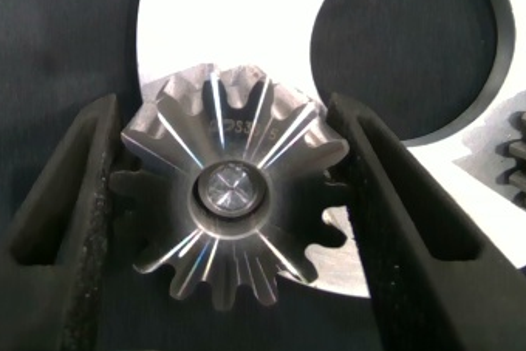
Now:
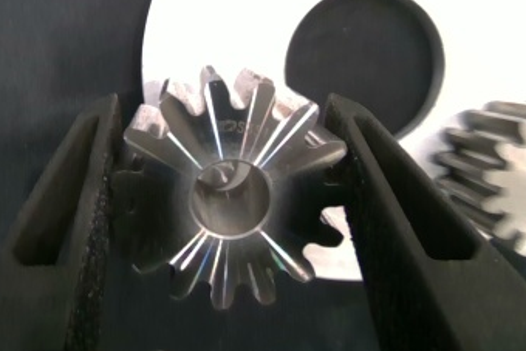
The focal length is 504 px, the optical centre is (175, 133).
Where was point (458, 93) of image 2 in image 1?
out of view
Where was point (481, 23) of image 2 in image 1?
out of view
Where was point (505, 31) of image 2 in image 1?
out of view
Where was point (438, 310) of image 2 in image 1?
on the gripper
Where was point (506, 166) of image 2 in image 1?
out of view
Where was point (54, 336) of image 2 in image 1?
on the gripper
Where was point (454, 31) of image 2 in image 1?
out of view
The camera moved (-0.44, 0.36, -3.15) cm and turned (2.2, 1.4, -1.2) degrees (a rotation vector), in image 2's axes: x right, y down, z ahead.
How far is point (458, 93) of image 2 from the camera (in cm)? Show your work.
Match in image 1: out of view, so can't triangulate
Depth ≈ 15.5 cm
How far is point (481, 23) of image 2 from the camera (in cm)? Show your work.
Match in image 1: out of view, so can't triangulate
Depth ≈ 15.3 cm
